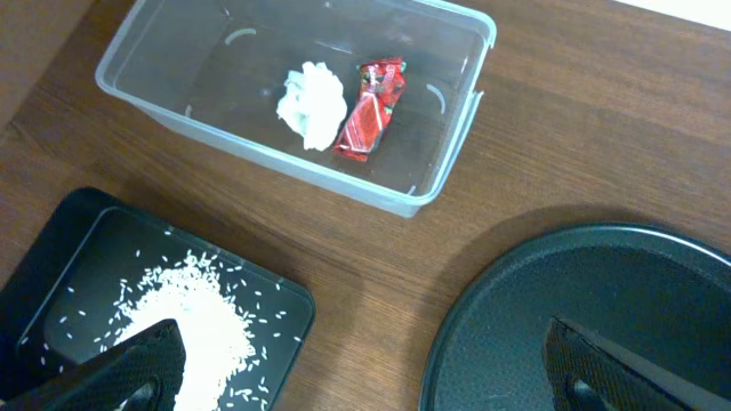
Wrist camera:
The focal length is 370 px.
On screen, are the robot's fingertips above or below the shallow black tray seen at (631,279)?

below

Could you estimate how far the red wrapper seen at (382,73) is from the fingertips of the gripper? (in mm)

346 millimeters

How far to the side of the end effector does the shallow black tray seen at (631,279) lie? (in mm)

253 millimeters to the right

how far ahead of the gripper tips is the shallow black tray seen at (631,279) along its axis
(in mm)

213 millimeters

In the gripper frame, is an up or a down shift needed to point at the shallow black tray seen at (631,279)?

down

